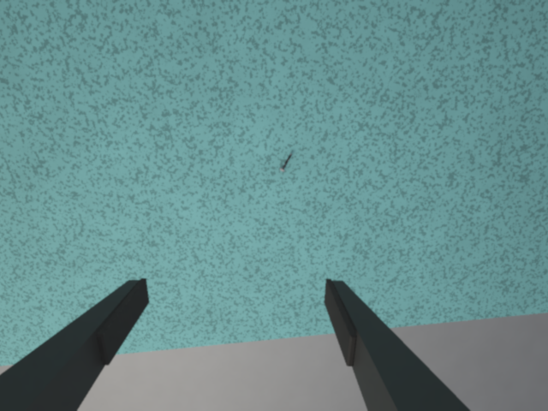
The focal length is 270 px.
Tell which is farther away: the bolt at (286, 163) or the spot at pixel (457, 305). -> The spot at pixel (457, 305)
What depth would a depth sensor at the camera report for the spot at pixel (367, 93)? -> 27.1 cm
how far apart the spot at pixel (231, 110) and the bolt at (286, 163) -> 7.7 cm
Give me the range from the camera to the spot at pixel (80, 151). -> 27.3 cm
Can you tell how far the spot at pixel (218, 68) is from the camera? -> 25.7 cm
